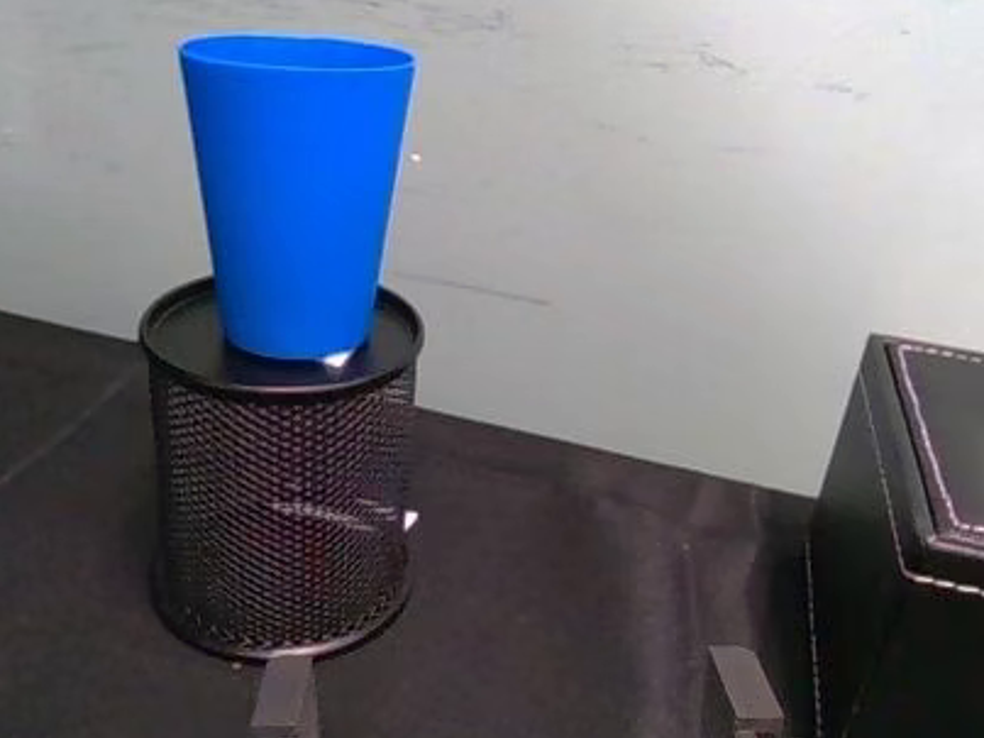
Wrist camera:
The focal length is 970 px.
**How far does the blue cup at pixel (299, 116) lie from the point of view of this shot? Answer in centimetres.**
23.3

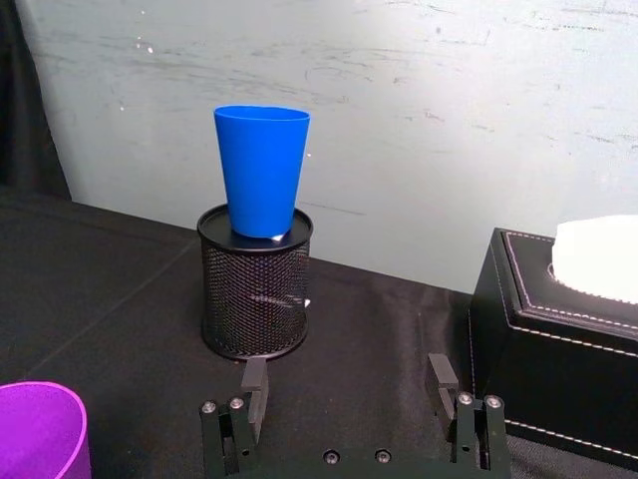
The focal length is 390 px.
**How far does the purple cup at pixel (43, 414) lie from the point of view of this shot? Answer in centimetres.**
16.9

